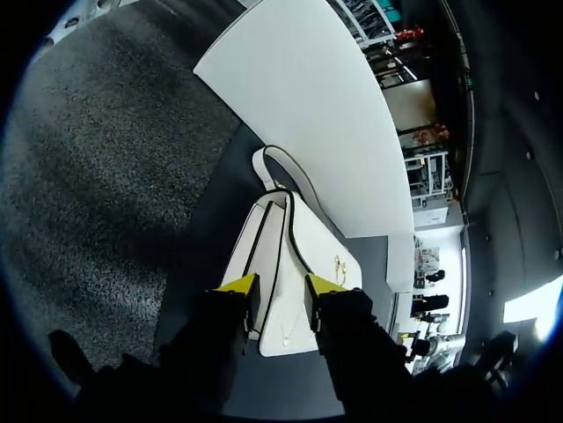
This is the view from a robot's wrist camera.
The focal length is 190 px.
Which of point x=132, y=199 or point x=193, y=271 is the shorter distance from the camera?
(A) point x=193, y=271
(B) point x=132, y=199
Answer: B
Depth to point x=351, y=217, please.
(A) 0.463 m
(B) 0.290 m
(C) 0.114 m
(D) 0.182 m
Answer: B
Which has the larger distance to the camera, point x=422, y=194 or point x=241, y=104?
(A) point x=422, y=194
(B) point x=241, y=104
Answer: A
